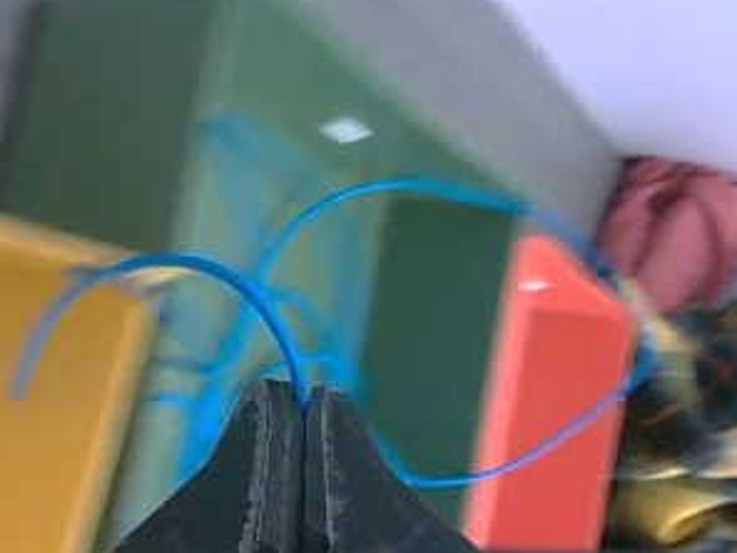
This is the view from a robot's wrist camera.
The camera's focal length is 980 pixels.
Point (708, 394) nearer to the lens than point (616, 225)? Yes
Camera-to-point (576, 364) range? 20.3 inches
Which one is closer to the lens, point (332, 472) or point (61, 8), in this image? Point (332, 472)
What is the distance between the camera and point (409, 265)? 14.5 inches
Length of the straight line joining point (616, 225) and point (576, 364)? 6.4 inches
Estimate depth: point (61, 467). 7.1 inches
